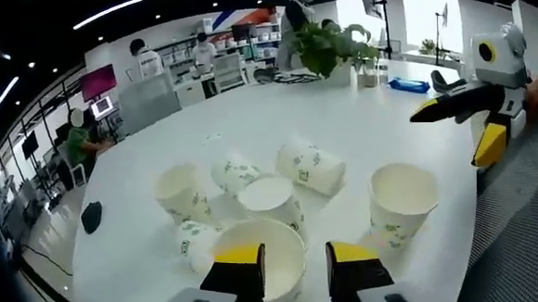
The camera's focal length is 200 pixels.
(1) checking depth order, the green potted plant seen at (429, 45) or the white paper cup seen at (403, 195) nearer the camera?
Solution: The white paper cup is closer to the camera.
